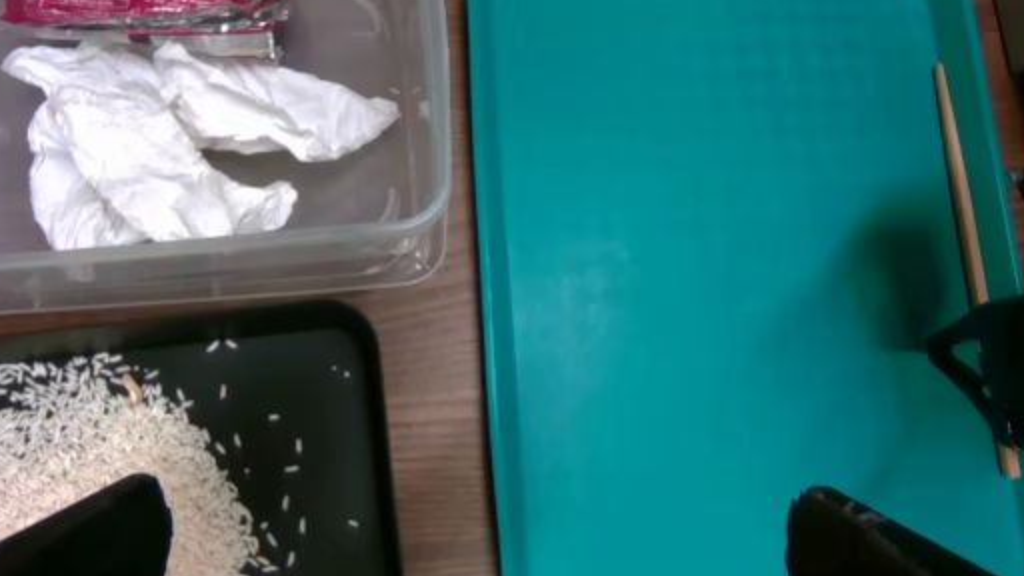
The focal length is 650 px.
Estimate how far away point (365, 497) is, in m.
0.317
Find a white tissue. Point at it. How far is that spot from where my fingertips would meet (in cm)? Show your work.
Where the fingertips would meet: pixel (475, 512), depth ≈ 9.5 cm
White tissue: pixel (251, 107), depth ≈ 29.8 cm
Ahead = object depth - fingertip depth = 29.8 - 9.5 = 20.3 cm
Right of the fingertips ≈ -10.5 cm
Down from the fingertips ≈ -11.4 cm
Straight-line distance = √(ahead² + right² + down²) = √(20.3² + (-10.5)² + (-11.4)²) = 25.5 cm
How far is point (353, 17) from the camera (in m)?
0.355
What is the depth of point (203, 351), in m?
0.320
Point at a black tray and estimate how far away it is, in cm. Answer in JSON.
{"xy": [301, 373], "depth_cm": 32.3}
